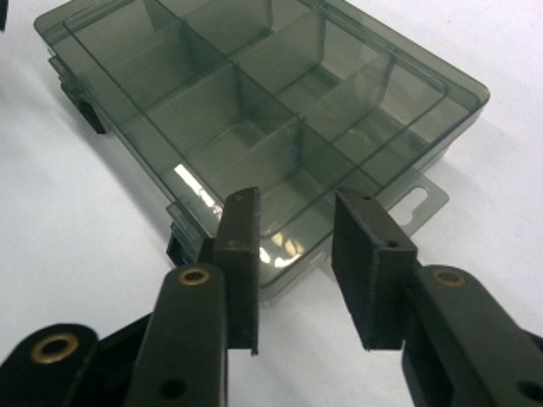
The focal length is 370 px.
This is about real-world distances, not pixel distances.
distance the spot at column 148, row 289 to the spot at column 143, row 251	0.020 metres
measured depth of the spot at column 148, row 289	0.176 metres
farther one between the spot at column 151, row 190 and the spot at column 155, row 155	the spot at column 151, row 190
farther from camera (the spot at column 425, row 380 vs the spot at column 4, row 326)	the spot at column 4, row 326
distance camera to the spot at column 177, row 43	0.204 metres
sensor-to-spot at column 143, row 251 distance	0.185 metres
